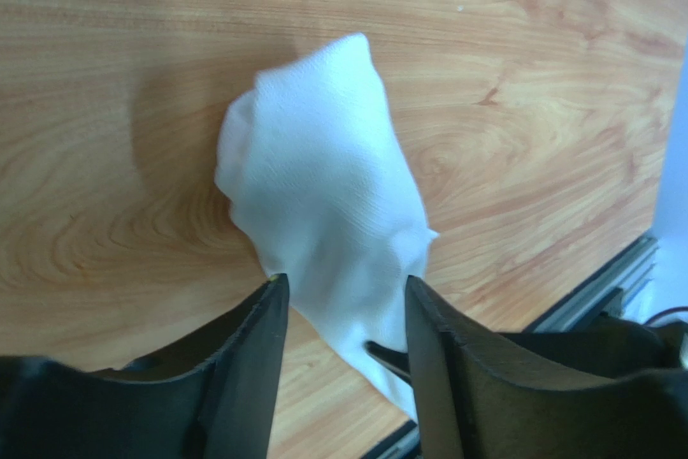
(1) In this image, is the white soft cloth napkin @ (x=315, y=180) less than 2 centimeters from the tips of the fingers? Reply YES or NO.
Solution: NO
